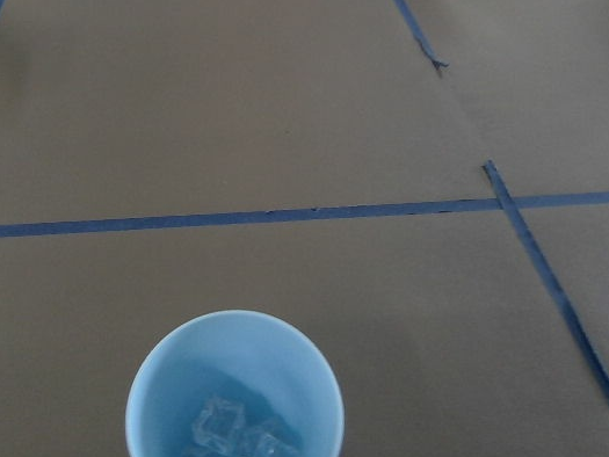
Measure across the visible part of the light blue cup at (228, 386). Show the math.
Real size ≈ 7.6 cm
Opposite edges: (131, 386), (338, 386)
Apparent size = 338 − 131 = 207 px
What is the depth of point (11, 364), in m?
0.287
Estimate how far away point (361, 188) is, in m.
0.378
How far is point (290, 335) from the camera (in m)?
0.214
